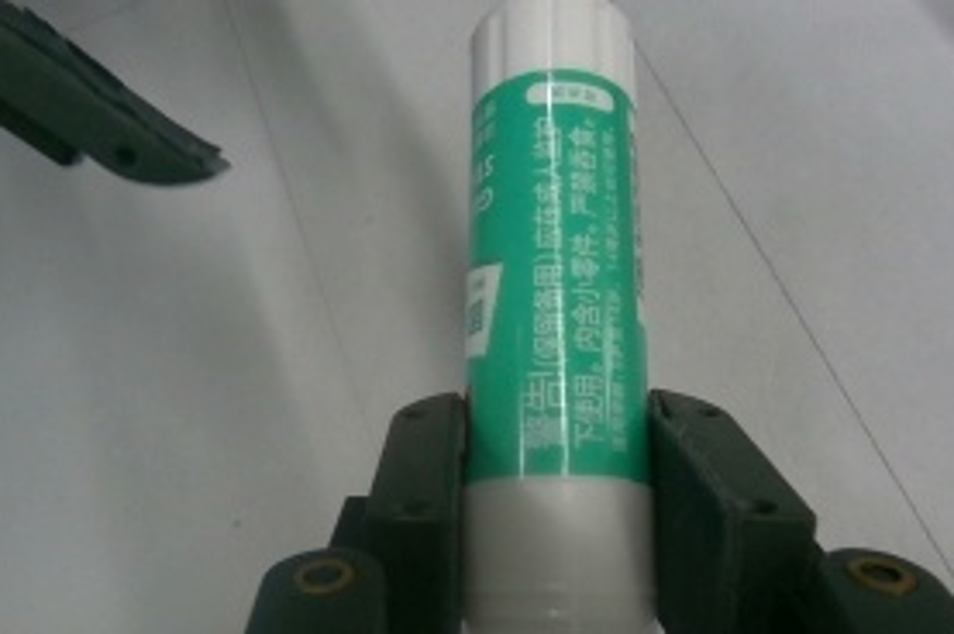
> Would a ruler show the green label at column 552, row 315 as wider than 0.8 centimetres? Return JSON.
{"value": true}
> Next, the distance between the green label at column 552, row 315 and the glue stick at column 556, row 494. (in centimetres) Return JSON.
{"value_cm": 1.9}
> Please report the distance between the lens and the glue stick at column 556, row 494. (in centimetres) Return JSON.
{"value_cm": 7.7}
